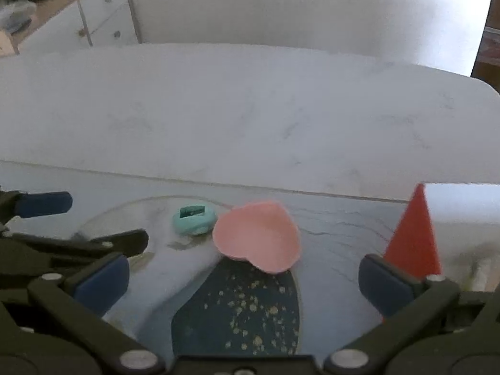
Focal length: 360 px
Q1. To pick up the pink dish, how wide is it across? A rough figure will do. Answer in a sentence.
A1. My estimate is 7 centimeters.

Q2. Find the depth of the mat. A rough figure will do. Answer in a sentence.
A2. I'd say 25 centimeters.

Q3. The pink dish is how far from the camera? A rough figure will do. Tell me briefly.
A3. 28 centimeters or so.

